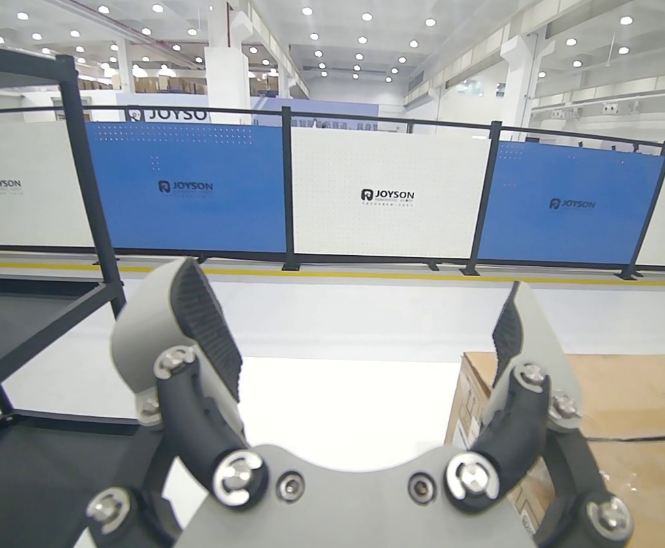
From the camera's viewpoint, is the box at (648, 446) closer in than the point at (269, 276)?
Yes

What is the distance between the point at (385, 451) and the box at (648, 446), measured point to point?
0.27 metres

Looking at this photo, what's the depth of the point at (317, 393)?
0.48 metres

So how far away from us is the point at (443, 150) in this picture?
2.14 metres

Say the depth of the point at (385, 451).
0.39 metres

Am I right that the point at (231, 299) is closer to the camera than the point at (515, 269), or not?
Yes

